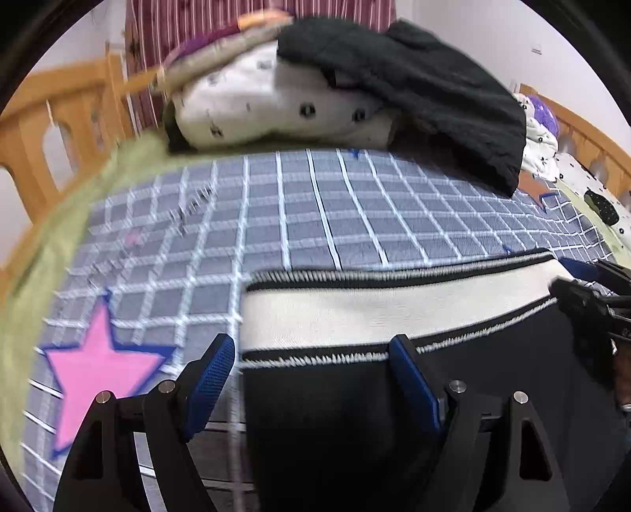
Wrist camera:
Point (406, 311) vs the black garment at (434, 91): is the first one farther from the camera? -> no
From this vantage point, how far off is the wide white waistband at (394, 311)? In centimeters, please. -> 11 cm
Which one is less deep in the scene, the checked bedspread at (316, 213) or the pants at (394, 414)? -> the pants
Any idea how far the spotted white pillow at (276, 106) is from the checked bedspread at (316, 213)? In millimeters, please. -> 221 mm
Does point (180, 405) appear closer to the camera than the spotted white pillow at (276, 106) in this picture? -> yes
